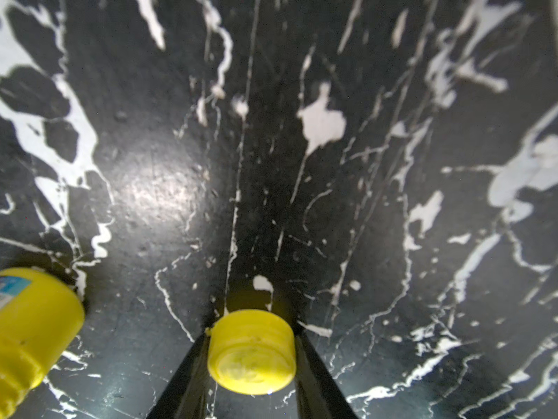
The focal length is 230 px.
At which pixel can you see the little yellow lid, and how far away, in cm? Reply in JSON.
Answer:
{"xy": [251, 359], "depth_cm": 7.8}

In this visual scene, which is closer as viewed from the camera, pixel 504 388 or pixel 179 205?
pixel 179 205

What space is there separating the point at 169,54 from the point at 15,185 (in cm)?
5.9

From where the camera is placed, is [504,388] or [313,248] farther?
[504,388]

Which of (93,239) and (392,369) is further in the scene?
(392,369)

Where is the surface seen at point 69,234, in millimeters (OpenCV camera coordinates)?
(-67, 7, 68)

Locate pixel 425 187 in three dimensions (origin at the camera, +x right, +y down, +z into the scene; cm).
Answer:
(3.9, -0.5, 6.8)

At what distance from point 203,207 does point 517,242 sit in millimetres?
94

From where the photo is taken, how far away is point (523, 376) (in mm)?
109

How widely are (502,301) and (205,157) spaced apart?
10.8 centimetres

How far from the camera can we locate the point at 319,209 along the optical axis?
69mm

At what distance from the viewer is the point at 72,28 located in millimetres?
46

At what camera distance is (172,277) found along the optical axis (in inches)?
3.04

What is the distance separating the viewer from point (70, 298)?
7.5 centimetres

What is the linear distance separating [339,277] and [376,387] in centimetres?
6.7

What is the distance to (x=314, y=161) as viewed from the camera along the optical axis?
0.206 ft

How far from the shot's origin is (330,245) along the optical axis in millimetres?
75

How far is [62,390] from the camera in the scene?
0.11m
